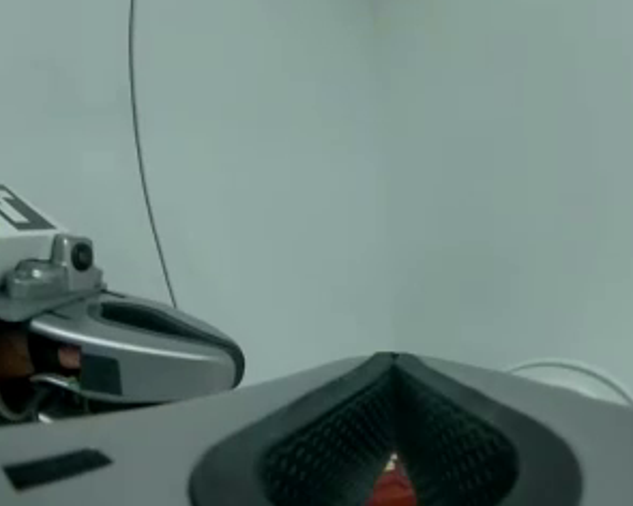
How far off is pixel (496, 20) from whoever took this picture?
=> I'd estimate 66 cm.
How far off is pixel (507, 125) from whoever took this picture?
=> I'd estimate 71 cm.
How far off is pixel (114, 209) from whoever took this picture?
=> I'd estimate 65 cm.
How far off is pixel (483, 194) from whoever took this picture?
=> I'd estimate 80 cm.
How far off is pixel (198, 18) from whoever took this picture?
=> I'd estimate 69 cm.
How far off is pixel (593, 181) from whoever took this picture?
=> I'd estimate 56 cm.
